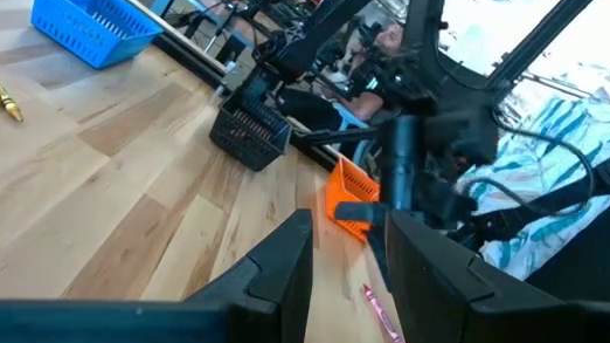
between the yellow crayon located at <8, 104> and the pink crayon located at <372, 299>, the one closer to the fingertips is the yellow crayon.
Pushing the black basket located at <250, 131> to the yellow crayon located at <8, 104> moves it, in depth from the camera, closer
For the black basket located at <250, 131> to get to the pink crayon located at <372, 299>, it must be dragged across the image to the right.
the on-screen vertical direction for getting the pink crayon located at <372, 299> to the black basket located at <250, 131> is up
